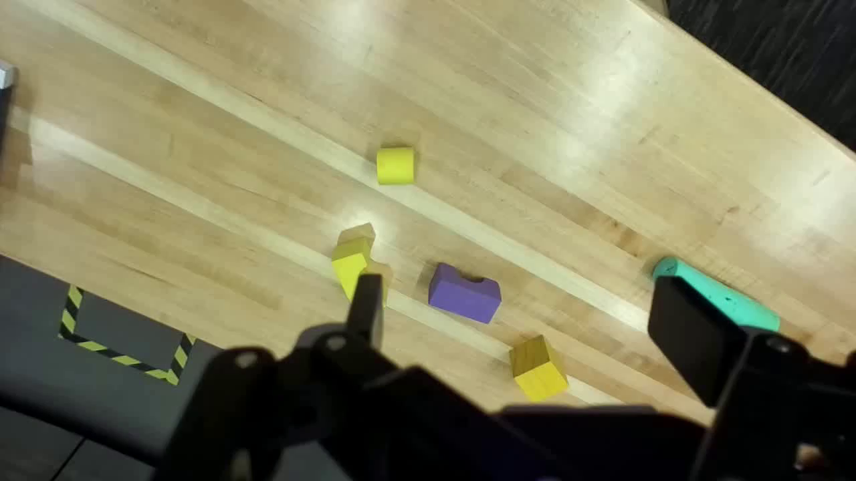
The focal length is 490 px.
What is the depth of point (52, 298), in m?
1.525
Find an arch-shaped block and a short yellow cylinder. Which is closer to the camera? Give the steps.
Arch-shaped block: at (465, 294), depth ≈ 54.9 cm
Short yellow cylinder: at (395, 165), depth ≈ 48.0 cm
Compare the depths: 48.0 < 54.9
Closer: short yellow cylinder
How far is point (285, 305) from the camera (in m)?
0.603
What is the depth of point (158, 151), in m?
0.516
